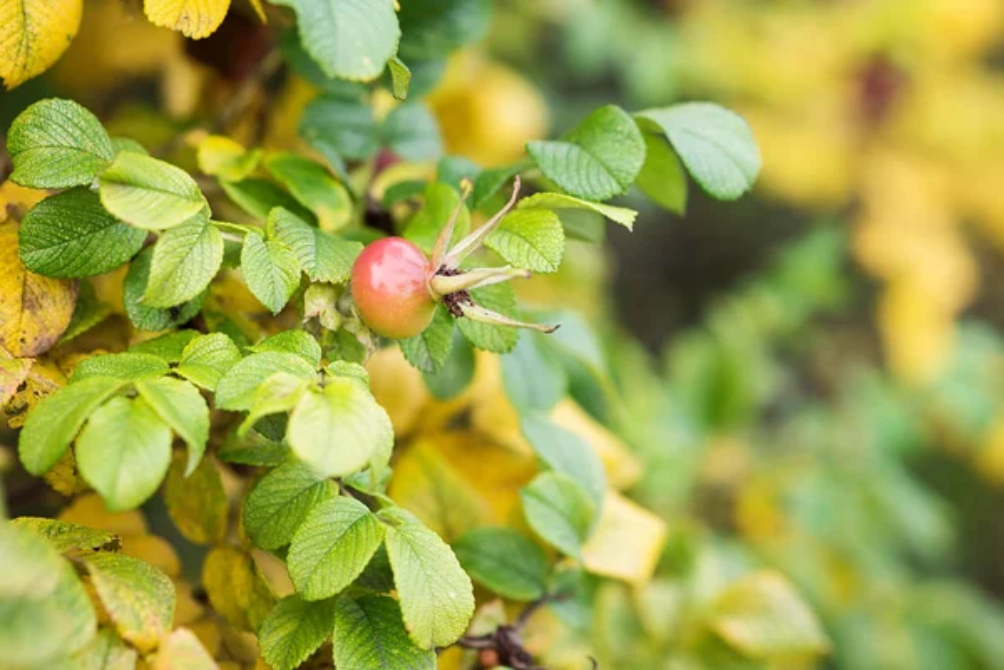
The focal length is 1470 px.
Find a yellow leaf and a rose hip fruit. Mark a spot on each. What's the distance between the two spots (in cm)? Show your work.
Yellow leaf: pixel (624, 541), depth: about 40.4 cm
Rose hip fruit: pixel (394, 288), depth: about 31.3 cm
Difference in the image plane: about 8.8 cm
Depth difference = 40.4 - 31.3 = 9.1 cm
Total distance = sqrt(difference in the image plane^2 + depth difference^2) = sqrt(8.8^2 + 9.1^2) = 12.7 cm
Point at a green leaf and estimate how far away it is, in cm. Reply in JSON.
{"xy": [427, 582], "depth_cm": 30.4}
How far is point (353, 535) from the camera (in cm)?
30.6
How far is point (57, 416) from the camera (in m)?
0.286
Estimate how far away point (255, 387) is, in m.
0.293
